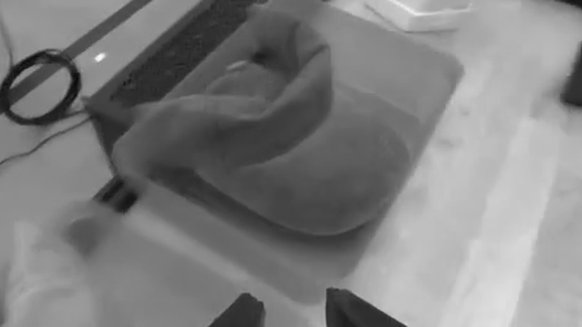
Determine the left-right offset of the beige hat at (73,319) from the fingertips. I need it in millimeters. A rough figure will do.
left: 108

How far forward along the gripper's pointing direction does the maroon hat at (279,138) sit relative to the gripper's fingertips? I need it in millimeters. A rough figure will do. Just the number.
201

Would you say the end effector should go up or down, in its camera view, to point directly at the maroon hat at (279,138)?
up

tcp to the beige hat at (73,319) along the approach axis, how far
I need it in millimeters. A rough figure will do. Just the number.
101

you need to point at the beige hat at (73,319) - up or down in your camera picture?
down

